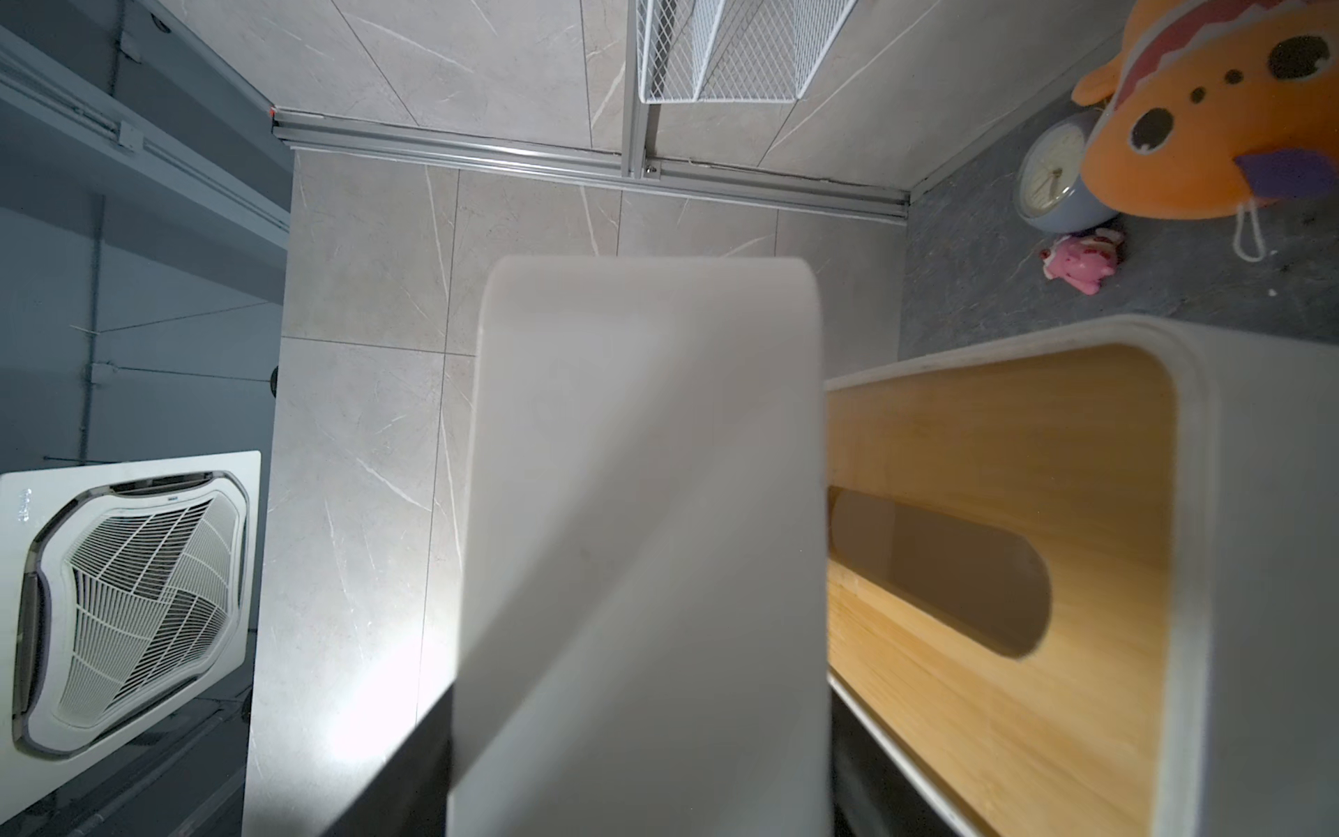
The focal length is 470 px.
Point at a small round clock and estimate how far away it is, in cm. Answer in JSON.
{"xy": [1057, 204], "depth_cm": 39.2}
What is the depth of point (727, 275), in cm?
7.2
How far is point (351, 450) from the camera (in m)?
0.709
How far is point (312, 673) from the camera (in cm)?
70.6
